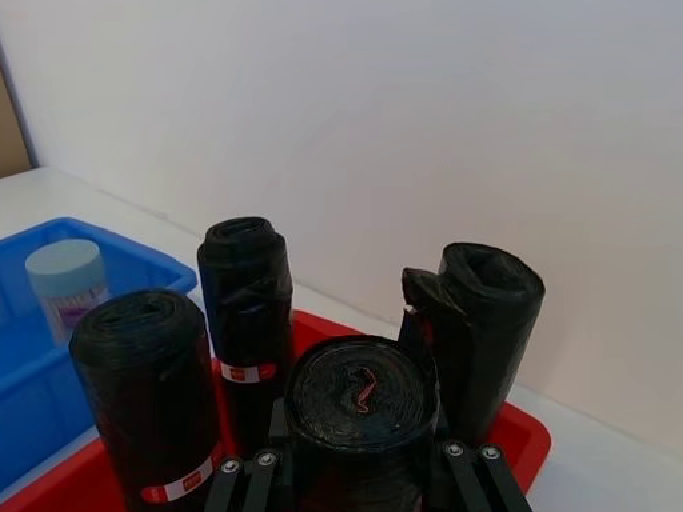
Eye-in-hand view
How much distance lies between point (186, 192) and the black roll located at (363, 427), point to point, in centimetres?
~48.0 centimetres
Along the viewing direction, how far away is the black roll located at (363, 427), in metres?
It's about 0.135 metres away.
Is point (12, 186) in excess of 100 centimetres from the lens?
nope
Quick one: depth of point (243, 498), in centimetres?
I'd estimate 12.9 centimetres.
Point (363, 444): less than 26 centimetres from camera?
yep
